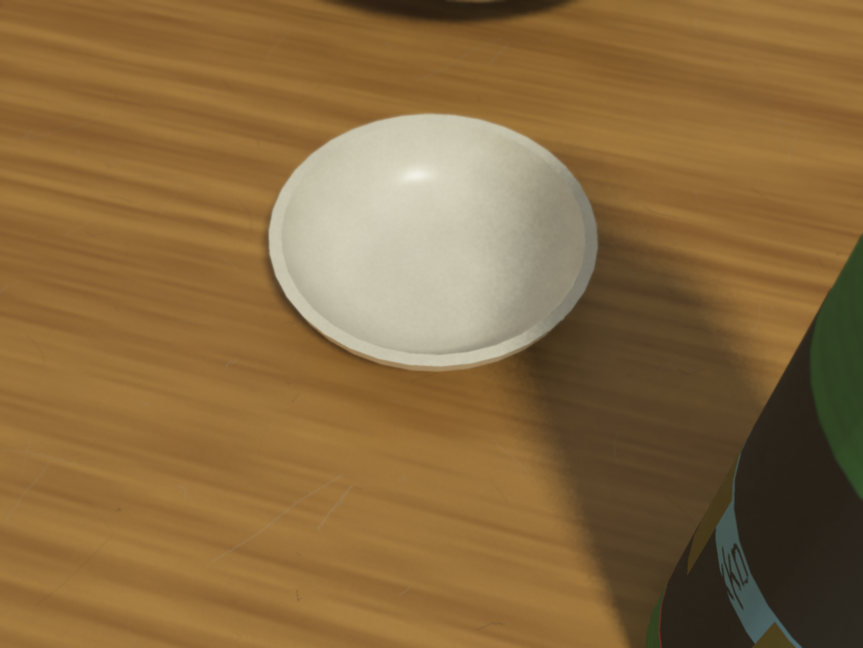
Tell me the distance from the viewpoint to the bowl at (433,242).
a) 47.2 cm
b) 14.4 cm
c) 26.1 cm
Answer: c) 26.1 cm
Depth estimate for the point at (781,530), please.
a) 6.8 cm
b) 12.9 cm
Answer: b) 12.9 cm
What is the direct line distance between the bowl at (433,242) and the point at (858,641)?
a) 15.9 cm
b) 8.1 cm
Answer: a) 15.9 cm
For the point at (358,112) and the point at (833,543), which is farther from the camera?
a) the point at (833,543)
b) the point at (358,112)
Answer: b) the point at (358,112)
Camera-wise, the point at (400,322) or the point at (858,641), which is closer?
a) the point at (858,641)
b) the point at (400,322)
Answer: a) the point at (858,641)
